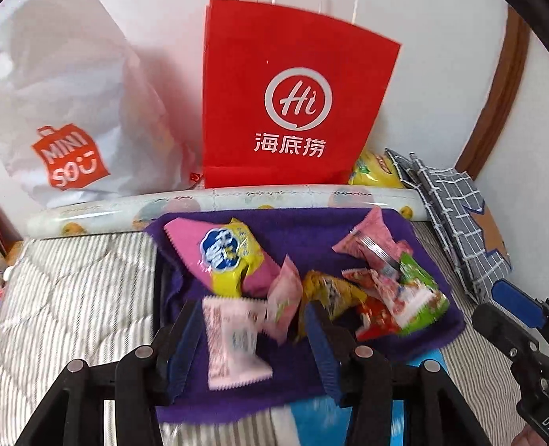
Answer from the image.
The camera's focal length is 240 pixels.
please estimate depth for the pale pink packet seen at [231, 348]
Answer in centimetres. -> 17.1 cm
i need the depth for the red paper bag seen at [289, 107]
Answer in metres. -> 0.274 m
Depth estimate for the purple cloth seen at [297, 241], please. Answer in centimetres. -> 30.0 cm
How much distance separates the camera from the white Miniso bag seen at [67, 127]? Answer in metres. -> 0.168 m
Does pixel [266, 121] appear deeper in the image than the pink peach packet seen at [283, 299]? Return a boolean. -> True
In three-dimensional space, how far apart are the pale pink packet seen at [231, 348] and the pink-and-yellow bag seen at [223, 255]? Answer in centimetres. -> 7.7 cm
